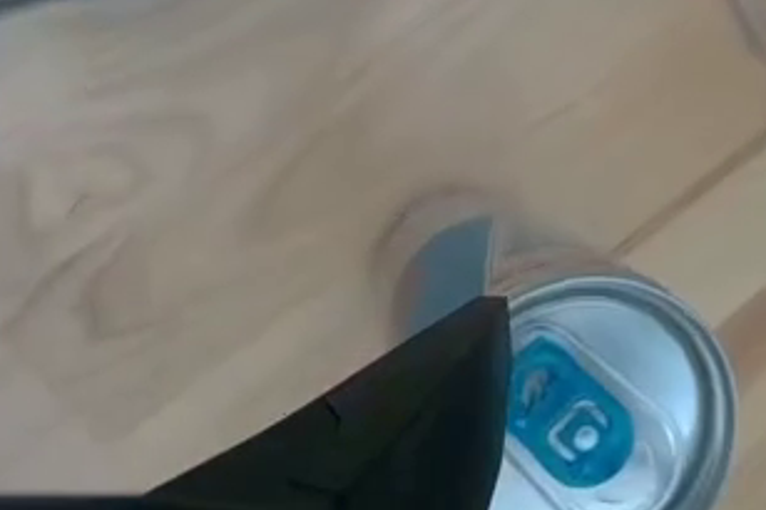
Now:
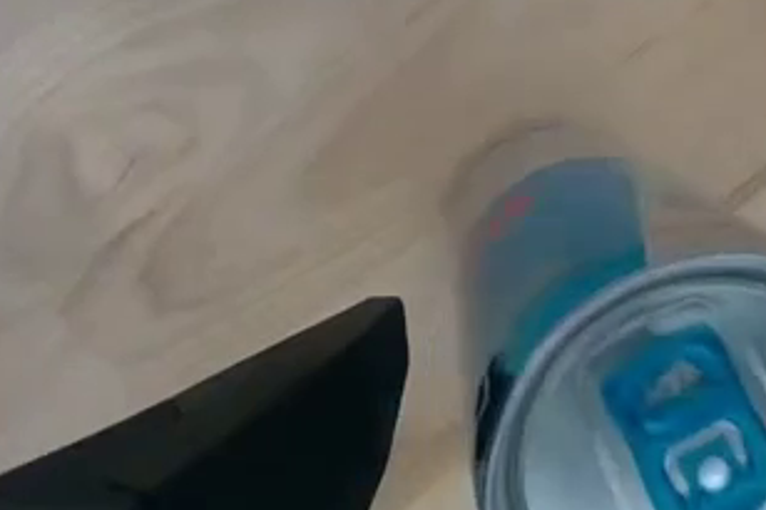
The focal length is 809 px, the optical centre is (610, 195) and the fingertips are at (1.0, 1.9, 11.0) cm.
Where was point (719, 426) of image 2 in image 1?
[579, 405]
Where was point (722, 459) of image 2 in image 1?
[590, 426]
